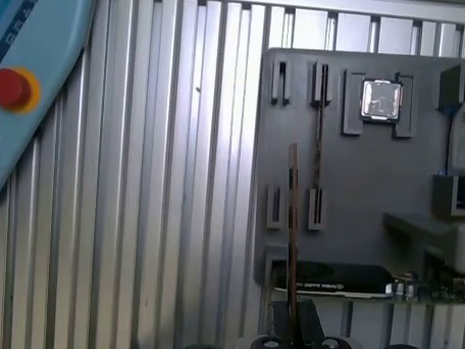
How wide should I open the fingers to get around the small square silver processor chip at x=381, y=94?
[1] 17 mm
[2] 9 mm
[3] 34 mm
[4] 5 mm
3
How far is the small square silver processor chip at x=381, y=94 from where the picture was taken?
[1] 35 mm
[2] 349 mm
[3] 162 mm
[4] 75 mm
2
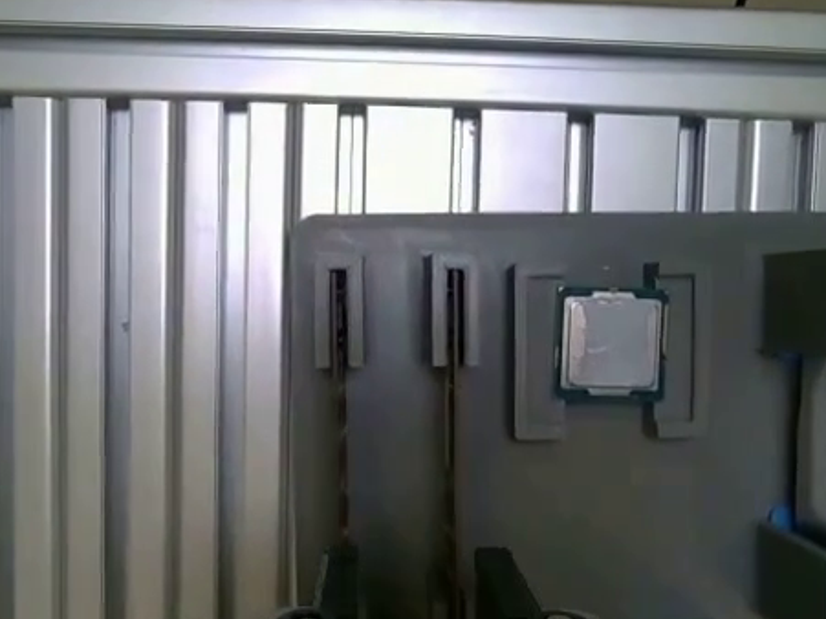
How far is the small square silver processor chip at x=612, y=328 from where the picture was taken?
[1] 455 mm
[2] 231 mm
2
